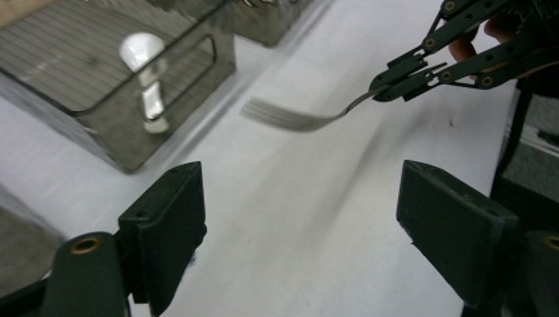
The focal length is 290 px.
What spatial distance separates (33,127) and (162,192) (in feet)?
0.812

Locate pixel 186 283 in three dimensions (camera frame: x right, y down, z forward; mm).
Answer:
(-61, 82, 188)

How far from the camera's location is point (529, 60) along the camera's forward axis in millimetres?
160

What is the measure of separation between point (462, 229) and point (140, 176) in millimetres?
219

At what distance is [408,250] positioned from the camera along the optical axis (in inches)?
8.09

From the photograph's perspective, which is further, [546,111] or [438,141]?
[546,111]

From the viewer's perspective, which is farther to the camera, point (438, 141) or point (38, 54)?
point (38, 54)

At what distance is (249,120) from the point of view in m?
0.259

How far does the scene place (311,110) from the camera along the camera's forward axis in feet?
0.884

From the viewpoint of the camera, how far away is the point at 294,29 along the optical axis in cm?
32.9

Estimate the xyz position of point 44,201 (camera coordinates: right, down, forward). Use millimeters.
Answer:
(-176, 32, 212)

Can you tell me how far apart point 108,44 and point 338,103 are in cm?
24.9

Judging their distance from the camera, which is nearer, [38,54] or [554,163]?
[38,54]

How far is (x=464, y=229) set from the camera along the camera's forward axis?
0.071 m

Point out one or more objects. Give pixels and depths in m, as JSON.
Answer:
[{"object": "fork", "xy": [290, 118], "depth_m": 0.263}]

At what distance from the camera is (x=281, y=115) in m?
0.264

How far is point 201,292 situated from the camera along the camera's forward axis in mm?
186

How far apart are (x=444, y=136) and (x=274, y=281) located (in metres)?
0.198
